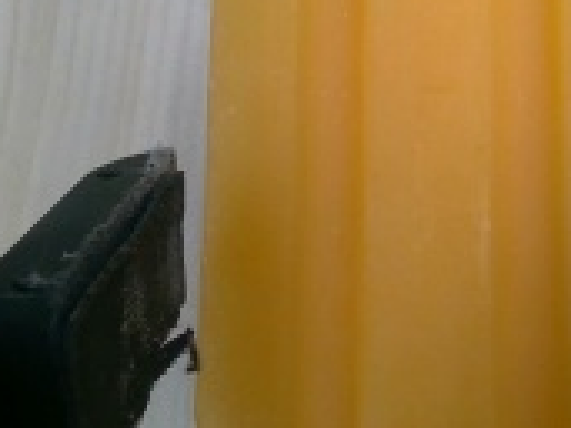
the spot at [419, 61] distance from viewpoint (inches): 4
the spot at [85, 372] distance from lens (inches): 3
the spot at [402, 45] distance from viewpoint (inches): 4
the spot at [452, 25] camera range (inches): 4
the spot at [5, 389] distance from viewpoint (inches): 3
